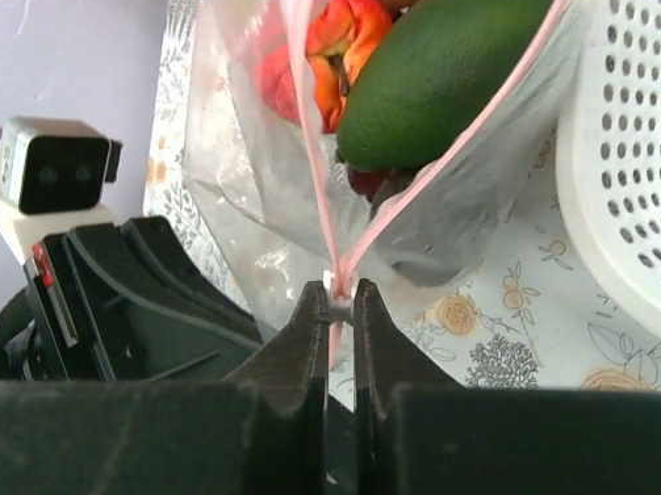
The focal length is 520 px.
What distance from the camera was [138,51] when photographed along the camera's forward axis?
2.195ft

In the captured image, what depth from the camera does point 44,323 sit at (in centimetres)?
22.9

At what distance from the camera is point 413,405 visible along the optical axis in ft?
0.11

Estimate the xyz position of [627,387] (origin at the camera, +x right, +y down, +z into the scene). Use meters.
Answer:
(0.152, 0.072, 0.259)

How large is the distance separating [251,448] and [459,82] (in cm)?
14.7

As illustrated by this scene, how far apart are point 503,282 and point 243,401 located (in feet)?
0.97

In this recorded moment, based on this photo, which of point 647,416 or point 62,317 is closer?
point 647,416

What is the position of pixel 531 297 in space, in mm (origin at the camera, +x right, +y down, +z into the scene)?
(117, 29, 297)

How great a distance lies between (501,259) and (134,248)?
0.21 m

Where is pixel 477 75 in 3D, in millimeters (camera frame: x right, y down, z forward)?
(46, -54, 157)

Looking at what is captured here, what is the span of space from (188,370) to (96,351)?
0.04 metres

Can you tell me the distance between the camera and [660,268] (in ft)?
0.63

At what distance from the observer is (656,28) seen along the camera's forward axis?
0.21 meters

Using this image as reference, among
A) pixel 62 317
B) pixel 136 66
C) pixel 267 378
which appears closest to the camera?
pixel 267 378

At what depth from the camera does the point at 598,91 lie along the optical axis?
0.19m

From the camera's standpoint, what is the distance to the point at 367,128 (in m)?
0.18

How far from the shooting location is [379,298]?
0.424ft

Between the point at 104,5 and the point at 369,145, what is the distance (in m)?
0.59

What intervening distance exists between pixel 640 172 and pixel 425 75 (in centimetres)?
11.8

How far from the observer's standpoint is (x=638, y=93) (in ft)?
0.70

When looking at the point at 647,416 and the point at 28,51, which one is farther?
the point at 28,51

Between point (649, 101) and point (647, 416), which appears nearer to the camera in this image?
point (647, 416)

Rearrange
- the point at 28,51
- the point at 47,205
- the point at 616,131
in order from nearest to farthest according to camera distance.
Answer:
the point at 616,131, the point at 47,205, the point at 28,51
